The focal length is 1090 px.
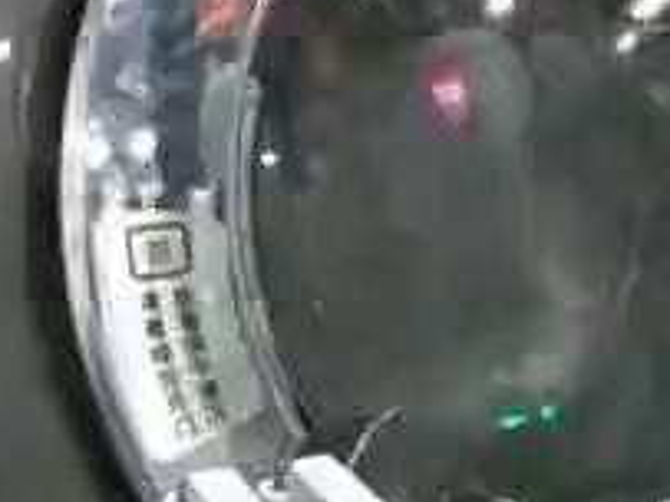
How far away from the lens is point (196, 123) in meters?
0.470

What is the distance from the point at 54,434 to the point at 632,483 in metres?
0.279

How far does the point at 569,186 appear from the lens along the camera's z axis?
555 mm

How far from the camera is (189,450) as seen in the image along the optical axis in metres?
0.475

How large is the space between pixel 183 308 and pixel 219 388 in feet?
0.119

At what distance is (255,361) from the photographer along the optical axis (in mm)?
476

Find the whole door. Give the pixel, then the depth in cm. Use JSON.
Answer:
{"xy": [566, 90], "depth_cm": 55.1}

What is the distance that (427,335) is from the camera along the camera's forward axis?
0.545 m

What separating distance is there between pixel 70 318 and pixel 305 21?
16.5 centimetres

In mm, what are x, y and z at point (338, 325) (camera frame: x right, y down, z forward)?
(4, 35, 536)

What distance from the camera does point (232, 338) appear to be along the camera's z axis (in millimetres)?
473

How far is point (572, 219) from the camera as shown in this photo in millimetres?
556

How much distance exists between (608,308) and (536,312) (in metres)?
0.042

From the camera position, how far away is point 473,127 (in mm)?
543

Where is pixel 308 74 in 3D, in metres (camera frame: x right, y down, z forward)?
(-0.010, -0.082, 0.513)
